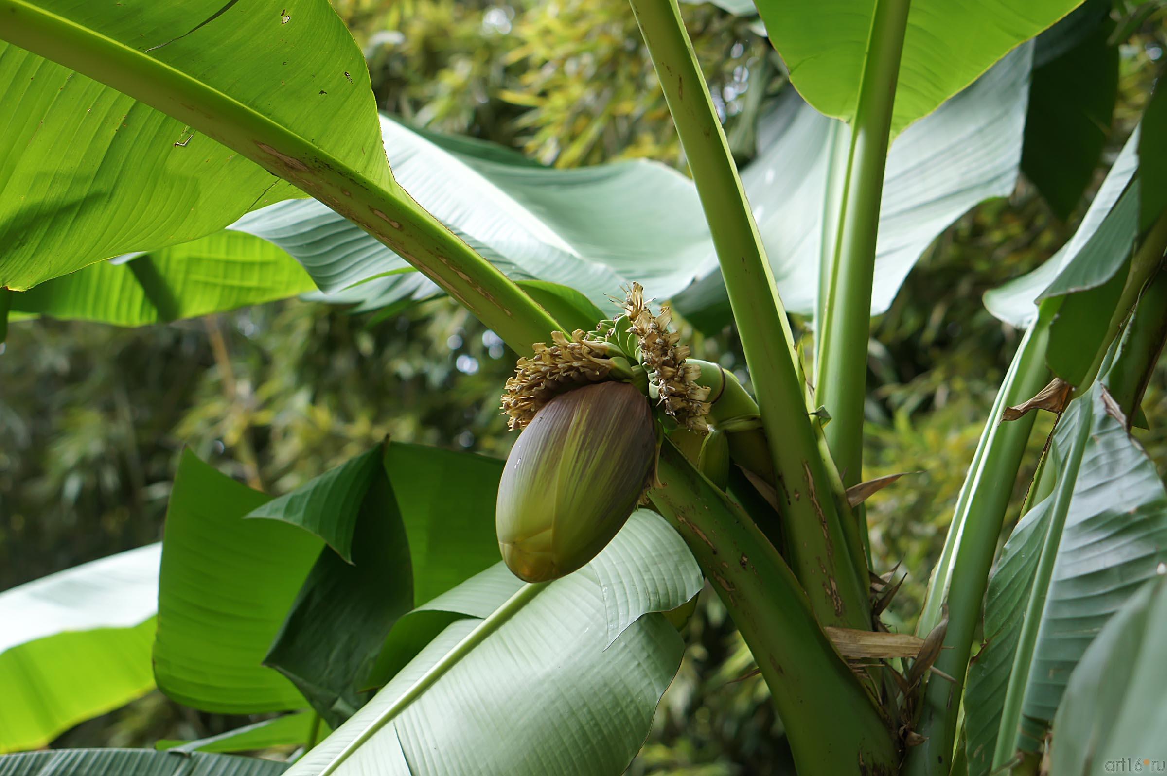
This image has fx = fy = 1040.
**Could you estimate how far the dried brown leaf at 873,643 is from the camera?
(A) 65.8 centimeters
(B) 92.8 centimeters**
B

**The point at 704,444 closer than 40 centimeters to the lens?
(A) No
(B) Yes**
A

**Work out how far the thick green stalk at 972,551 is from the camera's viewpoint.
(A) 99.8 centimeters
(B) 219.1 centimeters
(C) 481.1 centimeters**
A

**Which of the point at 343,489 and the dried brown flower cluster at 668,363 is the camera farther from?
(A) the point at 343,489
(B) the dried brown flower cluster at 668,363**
A

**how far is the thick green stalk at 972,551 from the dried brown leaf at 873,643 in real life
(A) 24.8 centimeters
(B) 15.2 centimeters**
B

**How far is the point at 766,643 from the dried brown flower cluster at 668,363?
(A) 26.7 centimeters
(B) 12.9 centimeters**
A

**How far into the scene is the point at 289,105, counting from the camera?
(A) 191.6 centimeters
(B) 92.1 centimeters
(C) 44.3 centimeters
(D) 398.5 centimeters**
B

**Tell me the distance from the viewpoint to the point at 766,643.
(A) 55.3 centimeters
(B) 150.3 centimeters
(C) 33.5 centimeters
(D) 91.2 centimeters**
D

